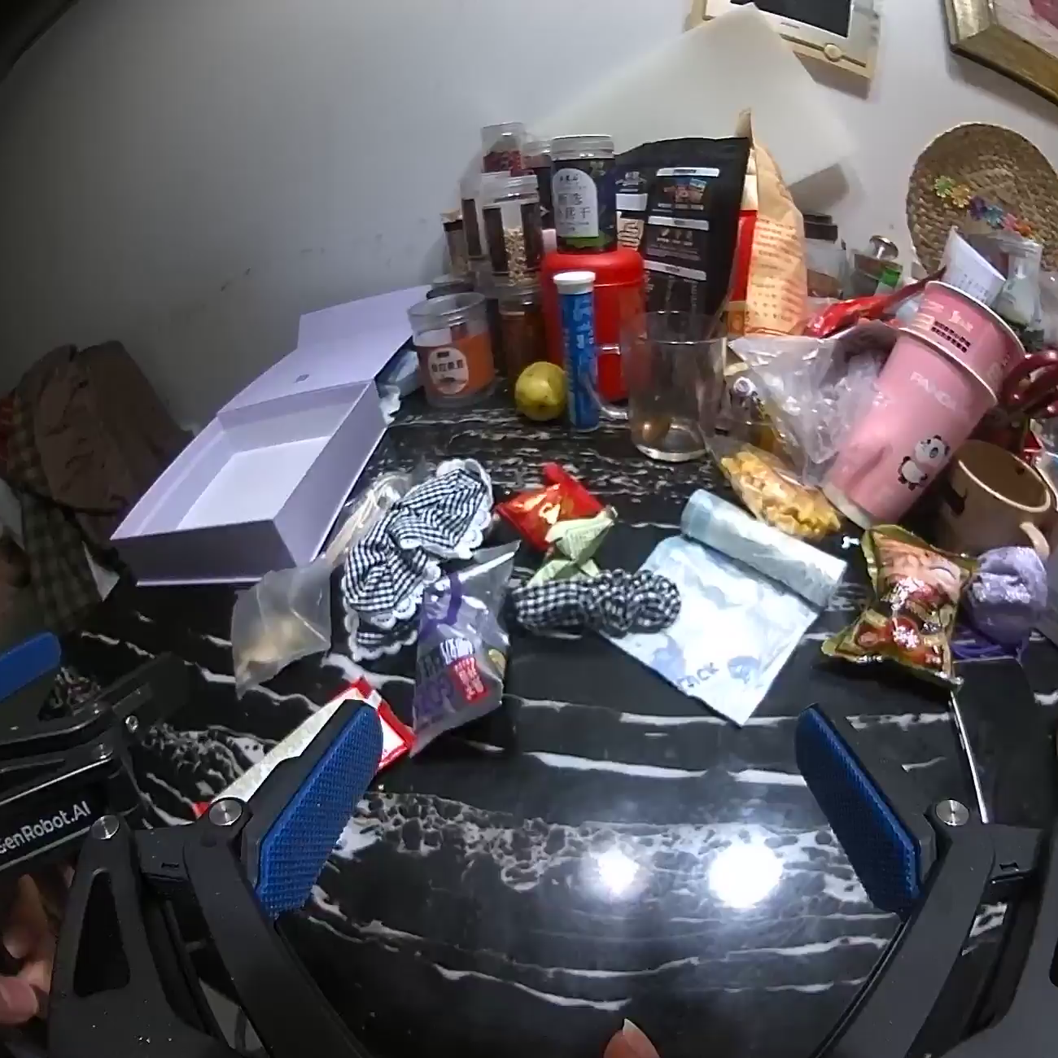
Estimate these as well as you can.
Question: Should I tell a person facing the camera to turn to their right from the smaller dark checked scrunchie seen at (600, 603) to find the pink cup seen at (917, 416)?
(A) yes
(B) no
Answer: (B) no

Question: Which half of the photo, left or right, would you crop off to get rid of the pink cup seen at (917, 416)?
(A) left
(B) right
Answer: (B) right

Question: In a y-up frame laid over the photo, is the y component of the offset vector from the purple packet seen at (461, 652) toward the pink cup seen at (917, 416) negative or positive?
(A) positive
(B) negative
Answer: (A) positive

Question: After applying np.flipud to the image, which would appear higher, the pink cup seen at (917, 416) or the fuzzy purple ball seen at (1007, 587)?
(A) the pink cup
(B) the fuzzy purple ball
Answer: (B) the fuzzy purple ball

